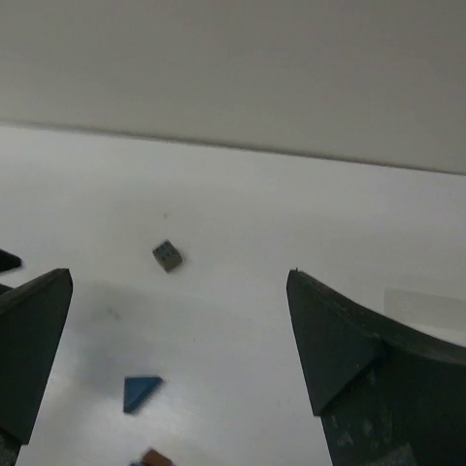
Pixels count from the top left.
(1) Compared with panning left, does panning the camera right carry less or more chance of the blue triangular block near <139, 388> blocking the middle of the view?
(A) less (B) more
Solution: A
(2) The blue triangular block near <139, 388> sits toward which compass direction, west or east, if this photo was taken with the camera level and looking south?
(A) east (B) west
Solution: A
